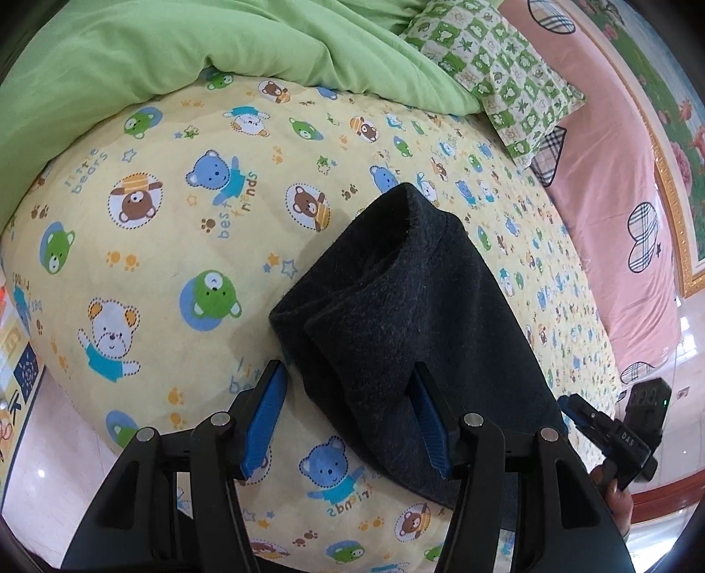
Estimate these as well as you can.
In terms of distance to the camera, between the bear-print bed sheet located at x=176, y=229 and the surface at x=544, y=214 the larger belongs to the surface at x=544, y=214.
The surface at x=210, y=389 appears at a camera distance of 9.9 cm.
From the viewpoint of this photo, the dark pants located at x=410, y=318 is 10.7 cm away.
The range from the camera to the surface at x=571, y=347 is 37.9 cm.
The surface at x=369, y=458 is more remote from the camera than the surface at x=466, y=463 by 6.1 cm.
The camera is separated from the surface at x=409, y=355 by 10.5 cm.
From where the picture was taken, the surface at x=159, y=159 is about 10.5 cm away.
